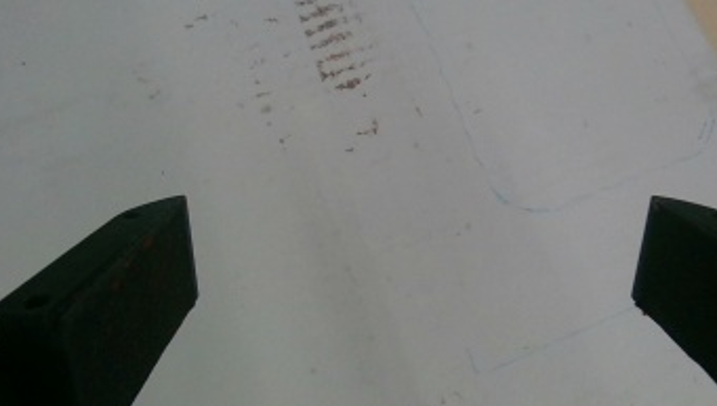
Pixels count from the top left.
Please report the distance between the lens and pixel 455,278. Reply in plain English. From the look of it, pixel 455,278 is 10.7 inches from the camera.
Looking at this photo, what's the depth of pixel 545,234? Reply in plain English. The depth at pixel 545,234 is 11.1 inches.
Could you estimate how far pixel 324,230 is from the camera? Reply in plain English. Seen from the camera, pixel 324,230 lies at a depth of 10.7 inches.
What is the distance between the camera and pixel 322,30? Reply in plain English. The depth of pixel 322,30 is 11.8 inches.
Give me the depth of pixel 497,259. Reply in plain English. From the viewpoint of this photo, pixel 497,259 is 10.9 inches away.
